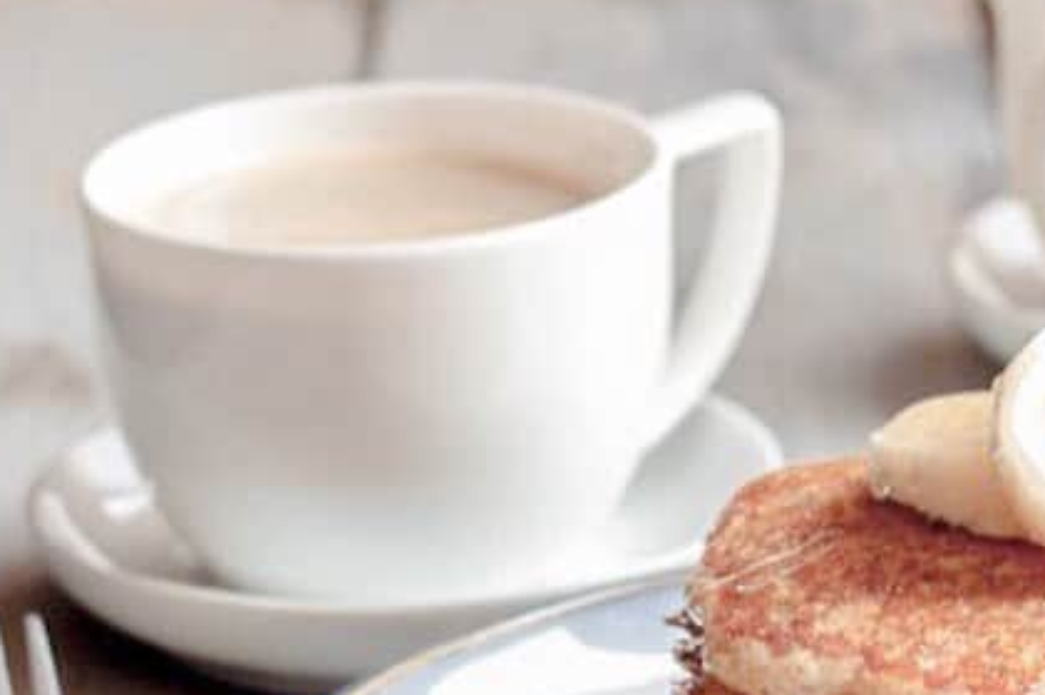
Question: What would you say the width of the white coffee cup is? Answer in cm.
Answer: 10.3 cm.

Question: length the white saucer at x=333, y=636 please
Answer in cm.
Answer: 11.3 cm.

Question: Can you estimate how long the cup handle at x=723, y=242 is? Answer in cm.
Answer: 6.1 cm.

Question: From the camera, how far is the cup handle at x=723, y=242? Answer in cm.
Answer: 87.4 cm.

